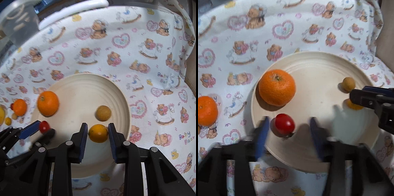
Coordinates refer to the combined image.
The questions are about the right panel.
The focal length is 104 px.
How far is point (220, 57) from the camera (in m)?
0.13
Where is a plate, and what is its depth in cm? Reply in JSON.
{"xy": [323, 64], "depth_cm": 18.8}
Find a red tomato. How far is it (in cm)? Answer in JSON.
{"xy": [284, 123], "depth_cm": 11.8}
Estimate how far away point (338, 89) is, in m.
0.16
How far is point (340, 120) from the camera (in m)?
0.13
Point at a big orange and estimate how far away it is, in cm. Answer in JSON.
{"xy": [277, 87], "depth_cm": 12.3}
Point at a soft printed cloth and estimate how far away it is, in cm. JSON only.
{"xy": [221, 47], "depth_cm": 11.9}
